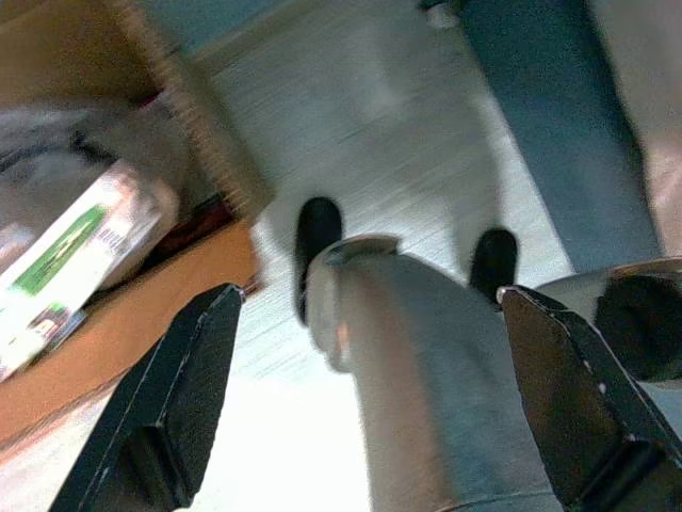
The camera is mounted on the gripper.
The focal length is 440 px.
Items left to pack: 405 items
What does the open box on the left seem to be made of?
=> Cardboard
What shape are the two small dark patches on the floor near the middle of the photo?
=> Rounded, elongated ovals
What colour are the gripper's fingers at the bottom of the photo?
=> The gripper's fingers are black.
Roughly how far is the cardboard box at (107,267) from the spot at pixel (236,316) in the actual scene?
=> Roughly 23.6cm
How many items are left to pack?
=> There are 405 items left to pack.
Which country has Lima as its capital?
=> Peru
Guess how far the cardboard box at (107,267) is from the lens.
=> Roughly 29.7cm
